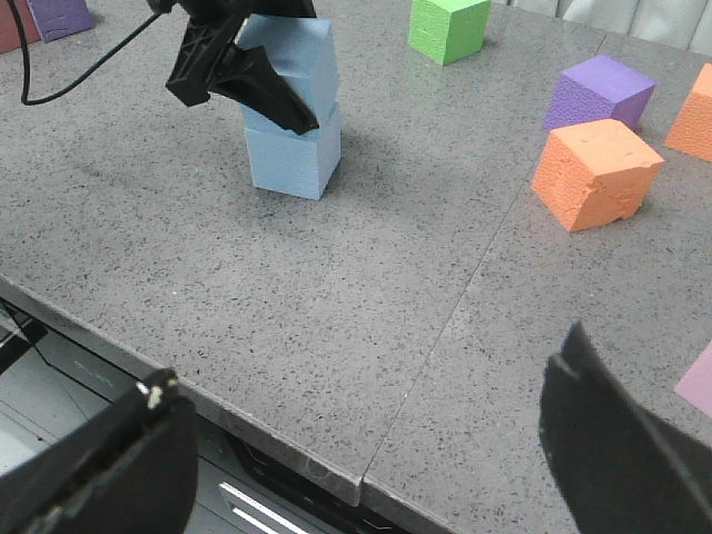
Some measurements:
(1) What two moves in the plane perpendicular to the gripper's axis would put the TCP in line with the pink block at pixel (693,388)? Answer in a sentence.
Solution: Move the gripper 20.4 centimeters right and 12.5 centimeters down.
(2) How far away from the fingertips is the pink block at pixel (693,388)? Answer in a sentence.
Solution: That's about 30.6 centimeters.
